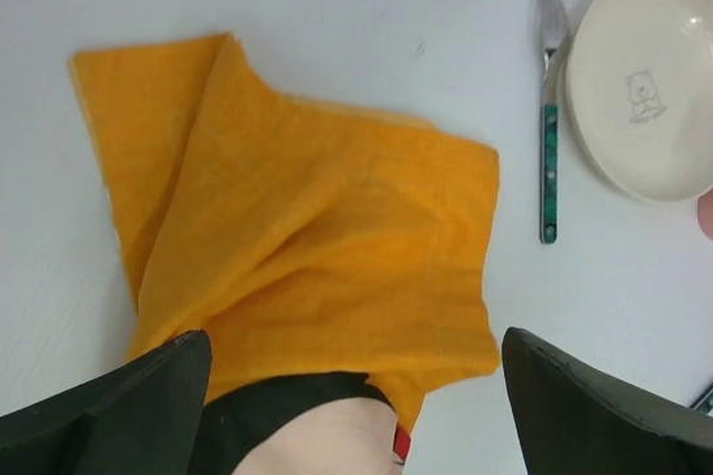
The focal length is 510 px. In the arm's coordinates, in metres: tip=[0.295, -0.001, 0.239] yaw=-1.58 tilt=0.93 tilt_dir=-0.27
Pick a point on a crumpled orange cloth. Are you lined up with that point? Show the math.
Crumpled orange cloth: at (306, 221)
Going straight down, the gripper lands at: (260, 308)
Offset right in the image ≈ 0.026 m
Offset up in the image ≈ 0.056 m
Image right, in the arm's axes = (cos(yaw), sin(yaw)) = (cos(-1.58), sin(-1.58)) = (-0.009, -1.000)
Image up, in the arm's axes = (-sin(yaw), cos(yaw)) = (1.000, -0.009)
Move = offset right × image right + offset up × image up = 0.026 × (-0.009, -1.000) + 0.056 × (1.000, -0.009) = (0.056, -0.027) m
Goal = tip + move = (0.295, -0.001) + (0.056, -0.027) = (0.351, -0.028) m
Length of the move = √(0.056² + (-0.027)²) = 0.062 m
Lined up (within 0.02 m)? 0.062 ≥ 0.02, so no
